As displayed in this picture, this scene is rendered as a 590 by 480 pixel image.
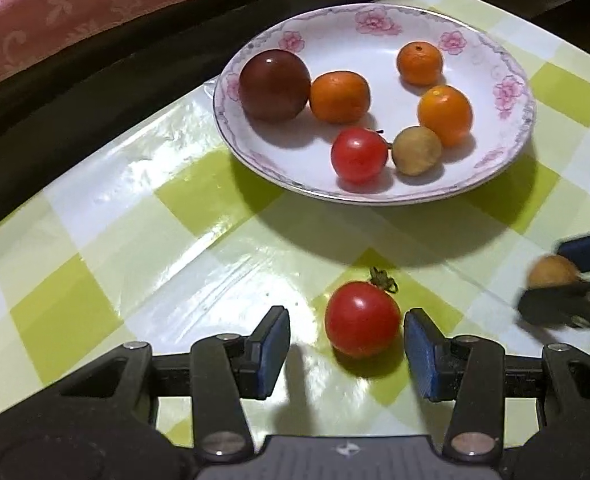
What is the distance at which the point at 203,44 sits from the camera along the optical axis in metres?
0.27

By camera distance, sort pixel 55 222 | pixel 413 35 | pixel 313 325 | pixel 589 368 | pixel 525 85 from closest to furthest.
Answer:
pixel 589 368 → pixel 313 325 → pixel 525 85 → pixel 55 222 → pixel 413 35

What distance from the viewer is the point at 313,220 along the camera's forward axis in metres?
0.22

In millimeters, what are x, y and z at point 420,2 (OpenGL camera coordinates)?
(108, 213, -326)

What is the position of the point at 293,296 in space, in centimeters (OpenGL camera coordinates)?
(-0.1, -2.6, -19.6)

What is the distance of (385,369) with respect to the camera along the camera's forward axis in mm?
170

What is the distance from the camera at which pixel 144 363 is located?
0.297 ft

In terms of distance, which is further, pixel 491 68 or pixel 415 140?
pixel 491 68

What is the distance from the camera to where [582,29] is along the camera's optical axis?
837 mm

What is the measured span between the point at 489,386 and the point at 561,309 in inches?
3.43

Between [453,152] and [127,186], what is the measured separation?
0.19 metres

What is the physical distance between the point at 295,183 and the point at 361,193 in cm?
3.9

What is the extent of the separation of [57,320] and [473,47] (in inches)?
11.97

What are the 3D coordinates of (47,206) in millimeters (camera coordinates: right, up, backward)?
(-158, 19, -236)

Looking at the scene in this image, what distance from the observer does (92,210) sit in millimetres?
234

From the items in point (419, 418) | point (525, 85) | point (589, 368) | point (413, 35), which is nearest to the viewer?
point (589, 368)

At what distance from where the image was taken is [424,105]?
0.687ft

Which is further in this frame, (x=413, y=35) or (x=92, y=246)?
(x=413, y=35)

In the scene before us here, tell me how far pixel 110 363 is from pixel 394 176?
0.17m

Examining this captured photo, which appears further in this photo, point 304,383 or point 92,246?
point 92,246

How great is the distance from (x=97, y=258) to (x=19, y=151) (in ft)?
0.32

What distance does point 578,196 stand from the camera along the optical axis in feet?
0.67

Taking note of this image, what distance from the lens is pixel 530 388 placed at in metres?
0.09
